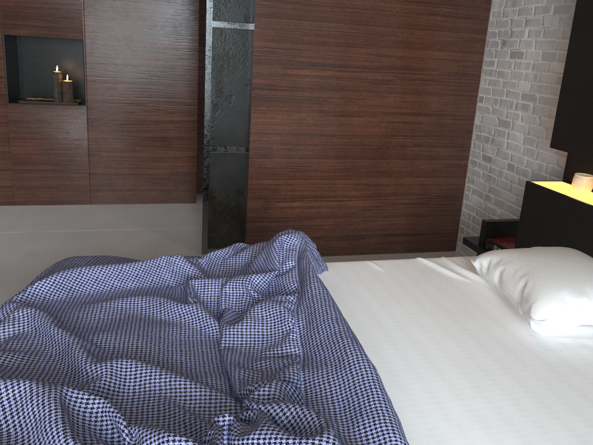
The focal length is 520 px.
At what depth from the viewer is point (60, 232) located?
358 centimetres

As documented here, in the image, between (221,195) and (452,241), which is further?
(452,241)

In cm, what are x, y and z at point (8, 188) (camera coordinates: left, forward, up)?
(224, 399, 26)

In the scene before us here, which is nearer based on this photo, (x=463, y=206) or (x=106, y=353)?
(x=106, y=353)

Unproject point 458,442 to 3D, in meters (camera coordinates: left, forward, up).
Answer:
(-0.39, 1.28, -0.52)

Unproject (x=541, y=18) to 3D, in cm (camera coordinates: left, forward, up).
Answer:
(-135, 275, 112)

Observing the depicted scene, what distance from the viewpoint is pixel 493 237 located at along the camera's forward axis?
296 centimetres

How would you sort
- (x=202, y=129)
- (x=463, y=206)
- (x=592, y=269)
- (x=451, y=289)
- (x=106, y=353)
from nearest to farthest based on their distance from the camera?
1. (x=106, y=353)
2. (x=592, y=269)
3. (x=451, y=289)
4. (x=463, y=206)
5. (x=202, y=129)

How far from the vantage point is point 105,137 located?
4040 millimetres

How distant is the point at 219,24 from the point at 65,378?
7.39ft

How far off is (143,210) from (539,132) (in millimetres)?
2921

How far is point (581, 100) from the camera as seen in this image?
230 centimetres

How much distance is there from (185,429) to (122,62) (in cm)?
340

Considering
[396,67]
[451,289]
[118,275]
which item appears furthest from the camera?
[396,67]

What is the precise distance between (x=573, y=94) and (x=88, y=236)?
3.03 meters

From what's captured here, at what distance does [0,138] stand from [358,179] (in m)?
2.72

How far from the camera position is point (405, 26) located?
3.08 meters

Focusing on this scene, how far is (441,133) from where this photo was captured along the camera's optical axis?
11.1 feet

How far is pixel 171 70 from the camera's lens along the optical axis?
3.98 m

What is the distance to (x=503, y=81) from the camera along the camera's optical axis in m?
3.09

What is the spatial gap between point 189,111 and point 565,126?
110 inches

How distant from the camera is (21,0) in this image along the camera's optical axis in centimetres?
358
